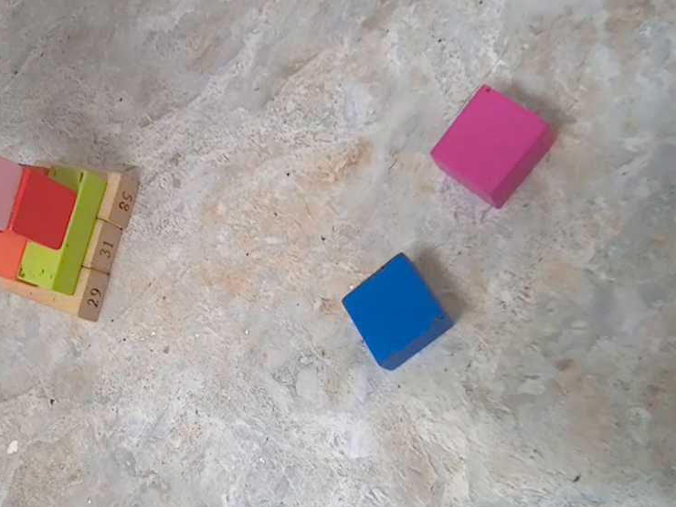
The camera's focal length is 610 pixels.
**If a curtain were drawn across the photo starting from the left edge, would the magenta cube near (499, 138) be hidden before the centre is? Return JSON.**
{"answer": "no"}

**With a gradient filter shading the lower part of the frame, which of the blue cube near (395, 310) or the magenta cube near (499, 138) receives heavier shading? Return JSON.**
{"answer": "the blue cube"}

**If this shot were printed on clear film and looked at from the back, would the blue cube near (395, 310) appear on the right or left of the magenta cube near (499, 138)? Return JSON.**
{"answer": "right"}

